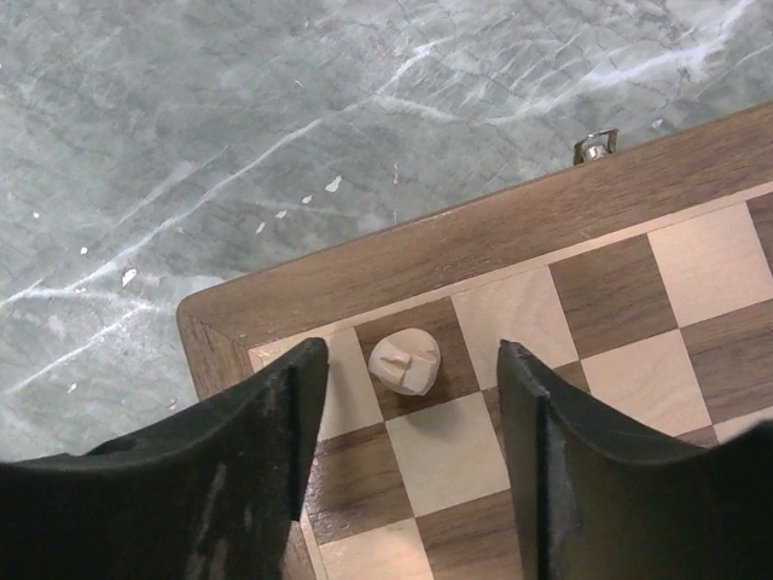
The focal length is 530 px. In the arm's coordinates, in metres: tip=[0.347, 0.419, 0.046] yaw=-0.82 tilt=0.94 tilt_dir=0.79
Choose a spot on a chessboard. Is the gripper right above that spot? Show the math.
Chessboard: at (705, 268)
Where the gripper would land: (412, 353)
Error right in the image ≈ 0.086 m
Error up in the image ≈ 0.025 m
Image right, in the arm's axes = (cos(yaw), sin(yaw)) = (cos(-0.82), sin(-0.82)) = (0.682, -0.731)
Image up, in the arm's axes = (-sin(yaw), cos(yaw)) = (0.731, 0.682)
Move = error right · image right + error up · image up = 0.086 · (0.682, -0.731) + 0.025 · (0.731, 0.682) = (0.077, -0.046) m
New position = tip + move = (0.347, 0.419) + (0.077, -0.046) = (0.424, 0.373) m
Distance to move = √(0.077² + (-0.046)²) = 0.090 m
Lined up (within 0.02 m)? 0.090 ≥ 0.02, so no
